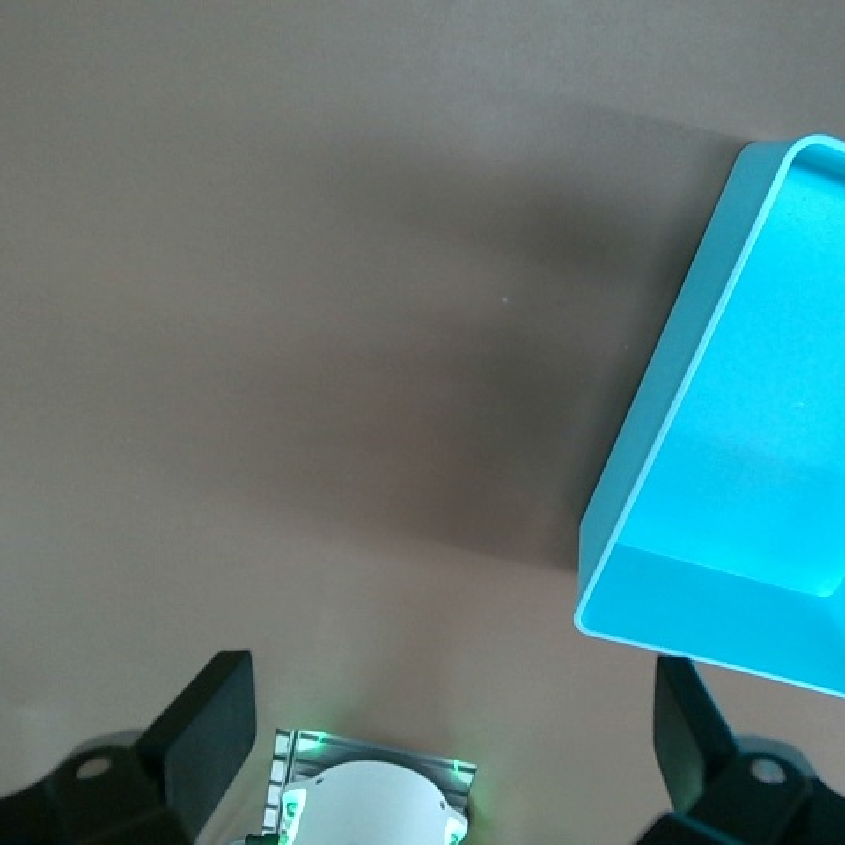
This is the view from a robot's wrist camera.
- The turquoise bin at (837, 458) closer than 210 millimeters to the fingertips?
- nope
